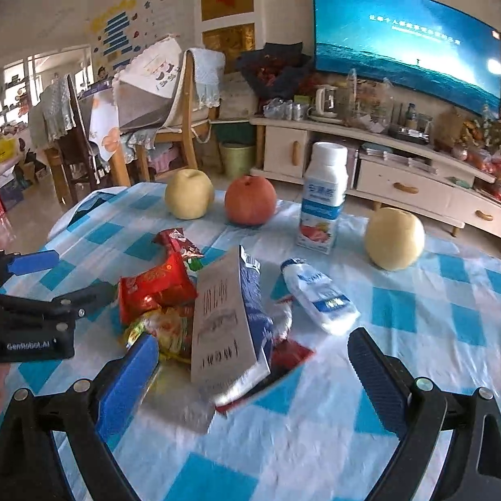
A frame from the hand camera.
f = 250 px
Question: Would a block dropped immediately to the image-left of the red apple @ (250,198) crowd the space between the red apple and the white bottle @ (329,308)?
Answer: no

Question: Sweeping your gaze up the frame from its lower edge, which would you notice first, the red apple or the white bottle @ (329,308)?
Answer: the white bottle

Question: Would the left-right distance between the white bottle @ (329,308) and the red apple start shrinking if the white bottle @ (329,308) rolled toward the right of the picture?
Answer: no

Question: Does `assert z(the white bottle @ (329,308)) >= z(the red apple)` pass, with z the distance along the camera's optical axis?
Answer: no

Question: Would the red apple need a longer hook than the white bottle @ (329,308) to pull it in to the camera?
Answer: yes

